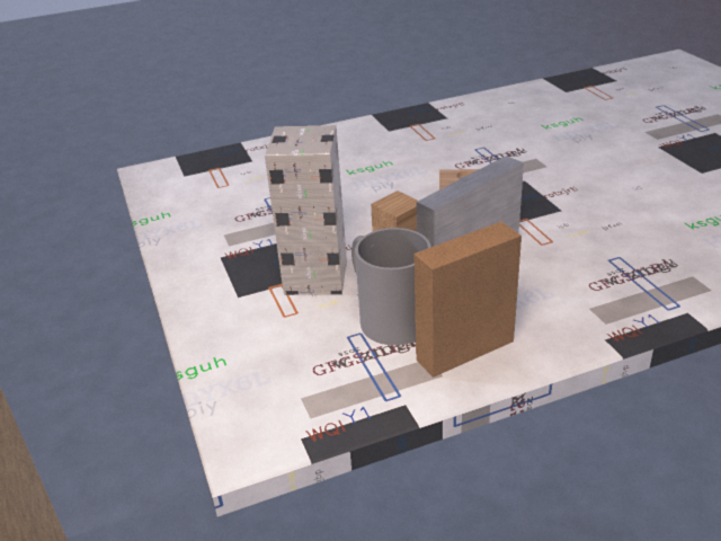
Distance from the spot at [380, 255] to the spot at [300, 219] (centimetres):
9.6
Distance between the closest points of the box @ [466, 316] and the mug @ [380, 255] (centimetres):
2.6
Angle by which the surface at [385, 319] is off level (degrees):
90
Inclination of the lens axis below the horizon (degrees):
35
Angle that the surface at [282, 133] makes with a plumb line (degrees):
90
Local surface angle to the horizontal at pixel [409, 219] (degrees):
90
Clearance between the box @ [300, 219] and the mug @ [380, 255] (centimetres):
1.4
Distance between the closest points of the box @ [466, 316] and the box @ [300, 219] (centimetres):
14.2
